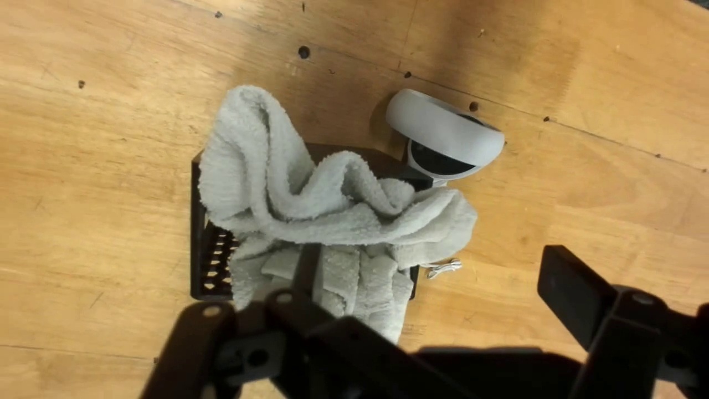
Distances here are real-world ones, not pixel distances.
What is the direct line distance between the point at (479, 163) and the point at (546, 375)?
224 mm
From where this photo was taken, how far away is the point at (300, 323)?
102 mm
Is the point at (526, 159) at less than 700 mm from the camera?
yes
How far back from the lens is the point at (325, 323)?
98 mm
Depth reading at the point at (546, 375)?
87 mm
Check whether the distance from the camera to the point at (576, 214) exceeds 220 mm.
yes
